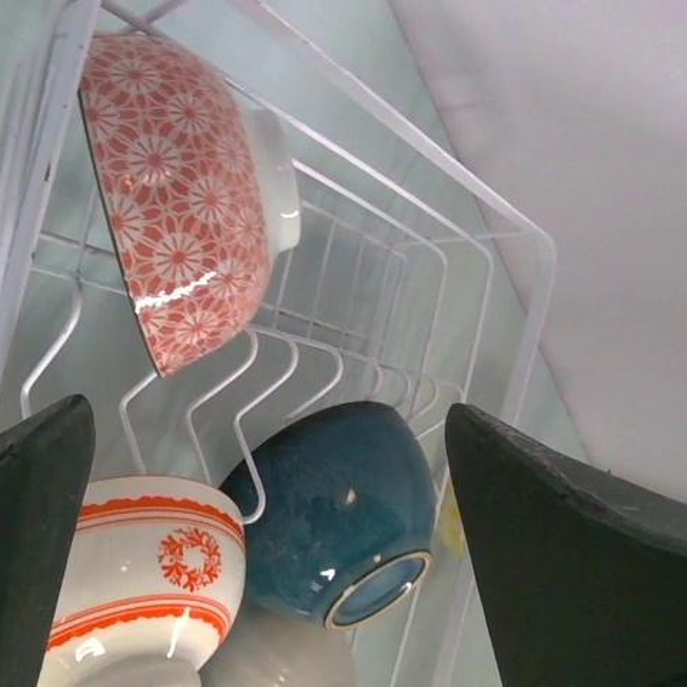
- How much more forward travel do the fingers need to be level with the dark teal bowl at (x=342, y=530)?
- 1.1 inches
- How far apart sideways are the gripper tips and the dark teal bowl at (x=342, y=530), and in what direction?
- 1.3 inches to the right
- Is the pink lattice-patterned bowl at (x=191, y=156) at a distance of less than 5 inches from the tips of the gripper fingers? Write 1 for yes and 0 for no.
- 1
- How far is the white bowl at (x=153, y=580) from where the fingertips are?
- 3.3 inches
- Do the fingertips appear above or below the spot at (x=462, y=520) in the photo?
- above
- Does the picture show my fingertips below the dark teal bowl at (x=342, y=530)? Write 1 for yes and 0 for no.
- 0
